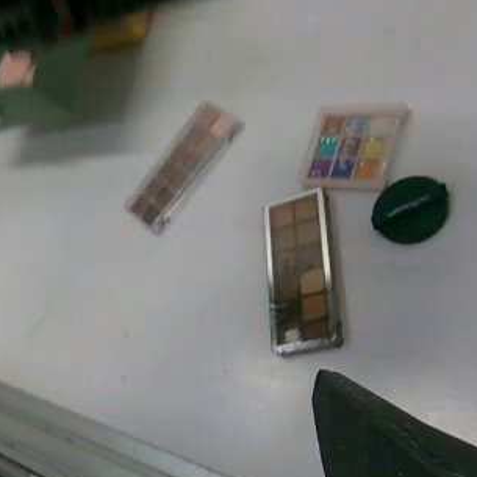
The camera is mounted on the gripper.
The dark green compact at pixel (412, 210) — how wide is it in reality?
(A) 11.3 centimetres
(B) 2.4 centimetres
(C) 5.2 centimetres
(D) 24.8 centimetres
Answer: C
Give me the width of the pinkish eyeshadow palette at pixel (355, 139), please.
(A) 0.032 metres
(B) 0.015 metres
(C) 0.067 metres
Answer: C
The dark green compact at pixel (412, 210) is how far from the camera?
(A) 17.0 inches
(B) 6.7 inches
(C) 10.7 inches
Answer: A
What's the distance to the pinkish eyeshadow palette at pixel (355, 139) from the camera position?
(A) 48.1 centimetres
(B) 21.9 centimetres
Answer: A
